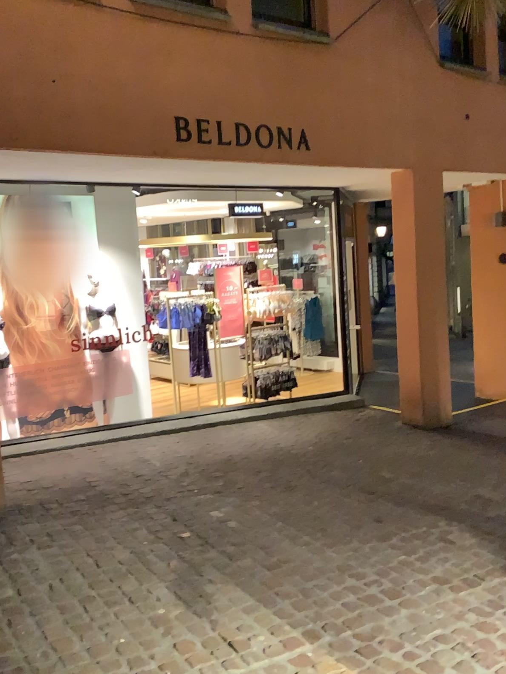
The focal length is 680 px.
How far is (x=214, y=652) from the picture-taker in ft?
8.99

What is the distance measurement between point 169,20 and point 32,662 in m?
4.05

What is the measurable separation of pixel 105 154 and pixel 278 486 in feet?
8.38

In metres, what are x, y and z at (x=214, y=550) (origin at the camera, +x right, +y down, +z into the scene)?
(-0.21, 1.14, 3.70)

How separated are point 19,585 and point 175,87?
3.36 m

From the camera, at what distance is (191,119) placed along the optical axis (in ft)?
15.9

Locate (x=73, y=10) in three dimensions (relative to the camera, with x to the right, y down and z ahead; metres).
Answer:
(-1.14, -2.08, 4.23)

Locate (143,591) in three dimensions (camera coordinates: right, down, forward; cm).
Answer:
(-51, 118, 321)

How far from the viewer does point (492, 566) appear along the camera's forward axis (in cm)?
358

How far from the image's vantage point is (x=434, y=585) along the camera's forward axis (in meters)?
3.36

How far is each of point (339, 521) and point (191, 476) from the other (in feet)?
4.10

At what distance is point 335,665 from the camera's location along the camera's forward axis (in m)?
2.67

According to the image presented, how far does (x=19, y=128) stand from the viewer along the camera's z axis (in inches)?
160

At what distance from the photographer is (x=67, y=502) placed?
434cm

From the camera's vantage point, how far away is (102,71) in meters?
4.39

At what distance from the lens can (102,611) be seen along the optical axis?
3.02 meters
